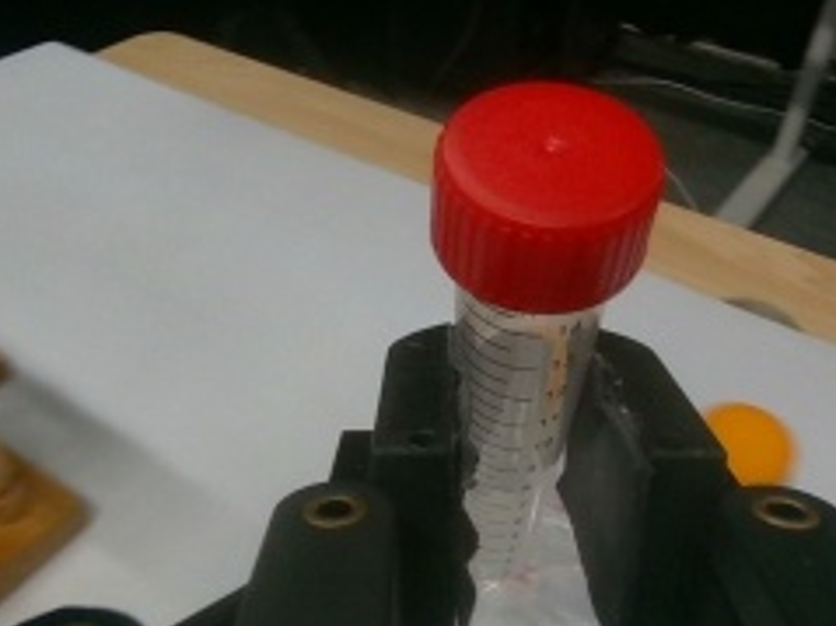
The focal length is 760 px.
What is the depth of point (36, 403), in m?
0.32
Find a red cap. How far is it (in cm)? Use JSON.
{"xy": [547, 197], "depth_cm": 5.5}
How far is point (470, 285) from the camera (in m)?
0.06
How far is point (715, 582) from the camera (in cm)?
7.4
